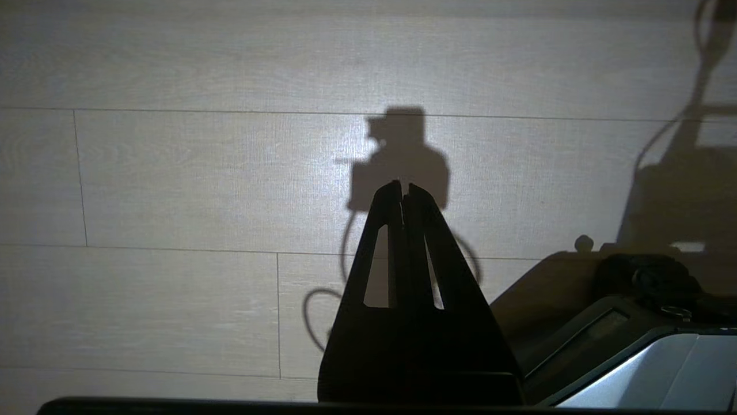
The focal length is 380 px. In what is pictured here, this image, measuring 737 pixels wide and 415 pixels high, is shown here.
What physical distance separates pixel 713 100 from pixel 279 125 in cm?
55.7

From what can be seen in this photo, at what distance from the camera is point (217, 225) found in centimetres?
51.8

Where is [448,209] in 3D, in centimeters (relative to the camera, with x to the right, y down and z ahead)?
(10.9, -0.2, 50.6)

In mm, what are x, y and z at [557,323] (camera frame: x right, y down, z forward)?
(266, 159, 523)

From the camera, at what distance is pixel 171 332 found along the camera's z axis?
546 mm

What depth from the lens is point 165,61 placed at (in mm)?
487

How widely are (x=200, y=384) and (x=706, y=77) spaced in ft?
2.64

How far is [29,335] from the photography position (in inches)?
21.97

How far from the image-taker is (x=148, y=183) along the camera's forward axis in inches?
20.24

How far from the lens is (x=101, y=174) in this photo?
1.691ft

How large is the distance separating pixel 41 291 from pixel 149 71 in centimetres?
36.2

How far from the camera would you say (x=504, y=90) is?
1.578 ft

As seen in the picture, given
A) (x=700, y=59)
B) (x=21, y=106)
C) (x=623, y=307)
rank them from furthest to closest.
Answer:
1. (x=21, y=106)
2. (x=700, y=59)
3. (x=623, y=307)

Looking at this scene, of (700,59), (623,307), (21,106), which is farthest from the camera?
(21,106)

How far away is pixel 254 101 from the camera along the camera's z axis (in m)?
0.49

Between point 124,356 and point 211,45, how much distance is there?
0.47 meters

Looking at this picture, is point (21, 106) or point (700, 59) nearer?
point (700, 59)

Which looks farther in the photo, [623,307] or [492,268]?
[492,268]

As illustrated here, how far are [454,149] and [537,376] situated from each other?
0.928 feet

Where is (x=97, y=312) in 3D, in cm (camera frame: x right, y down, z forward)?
(-39.8, 15.0, 54.7)

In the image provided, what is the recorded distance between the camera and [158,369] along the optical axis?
55.6 centimetres

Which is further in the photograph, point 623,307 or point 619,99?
point 619,99

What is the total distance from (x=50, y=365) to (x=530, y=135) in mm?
772
